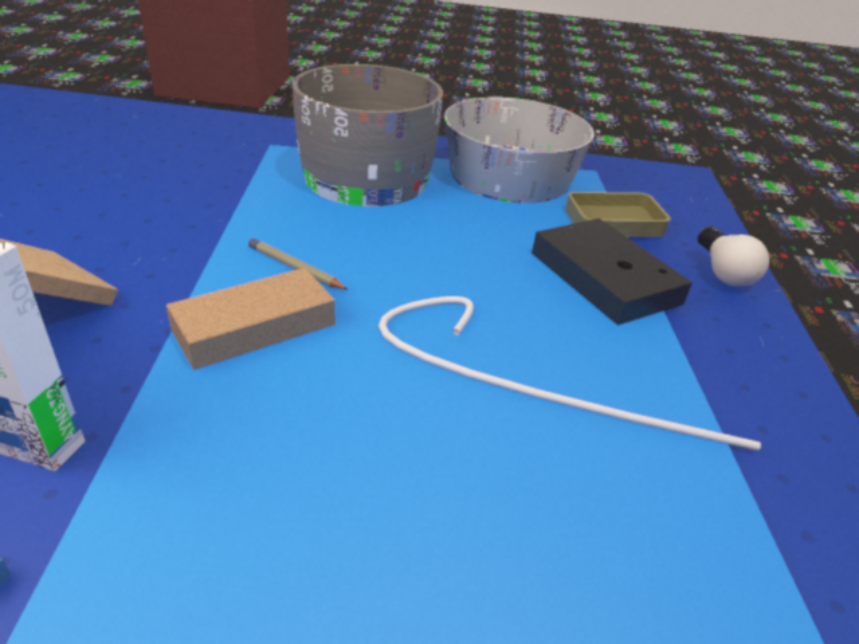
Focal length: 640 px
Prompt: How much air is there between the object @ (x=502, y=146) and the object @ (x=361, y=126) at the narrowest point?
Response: 0.9cm

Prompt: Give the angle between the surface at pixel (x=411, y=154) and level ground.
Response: 86°

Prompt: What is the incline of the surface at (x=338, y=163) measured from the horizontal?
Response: 85°

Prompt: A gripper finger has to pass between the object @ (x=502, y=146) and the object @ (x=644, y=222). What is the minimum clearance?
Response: 1.3cm

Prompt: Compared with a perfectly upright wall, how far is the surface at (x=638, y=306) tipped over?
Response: 1°

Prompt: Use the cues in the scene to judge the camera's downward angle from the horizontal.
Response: 37°

